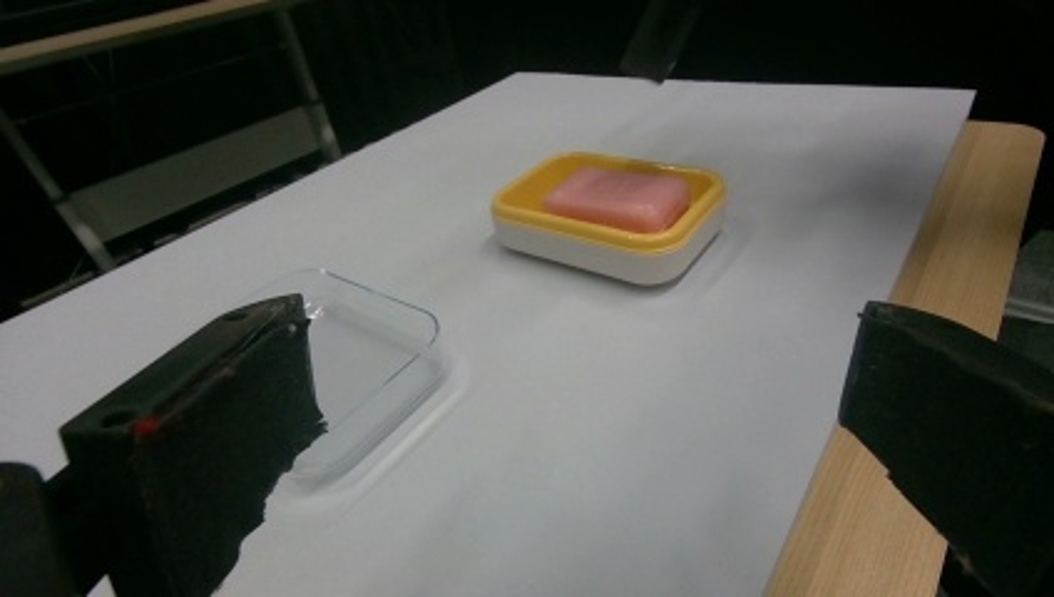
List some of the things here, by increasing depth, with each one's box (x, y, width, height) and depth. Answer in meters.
clear plastic container: [249, 269, 196, 219], 0.293 m
pink soap bar: [544, 167, 147, 67], 0.300 m
yellow white soap dish: [492, 152, 234, 134], 0.325 m

